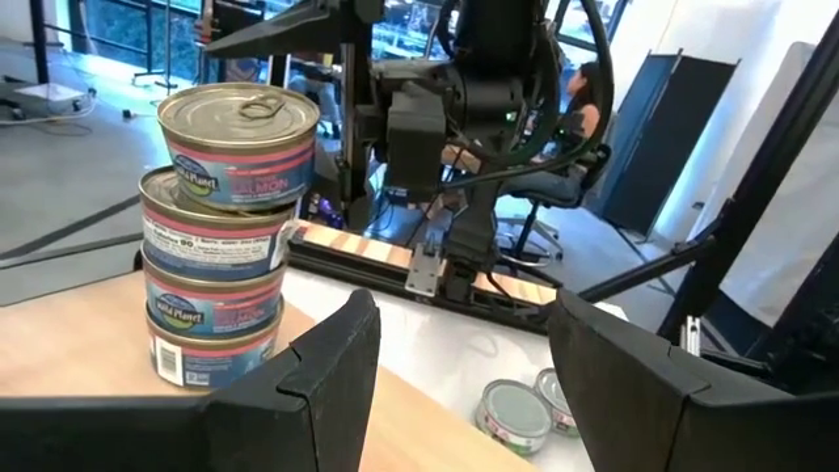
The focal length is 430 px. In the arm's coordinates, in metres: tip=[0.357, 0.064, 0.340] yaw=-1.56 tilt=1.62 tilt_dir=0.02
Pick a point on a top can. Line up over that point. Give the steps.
Top can: pixel (239, 137)
Where the gripper would land: below the picture
Gap right in the picture ≈ -0.109 m
Gap up in the picture ≈ 0.119 m
Picture right, in the arm's axes = (cos(yaw), sin(yaw)) = (cos(-1.56), sin(-1.56)) = (0.011, -1.000)
Picture up, in the arm's axes = (-sin(yaw), cos(yaw)) = (1.000, 0.011)
Move = gap right × picture right + gap up × picture up = -0.109 × (0.011, -1.000) + 0.119 × (1.000, 0.011) = (0.118, 0.110) m
Goal = tip + move = (0.357, 0.064) + (0.118, 0.110) = (0.475, 0.174) m
Distance to move = √(0.118² + 0.110²) = 0.161 m
Already lined up (within 0.02 m)? 0.161 ≥ 0.02, so no
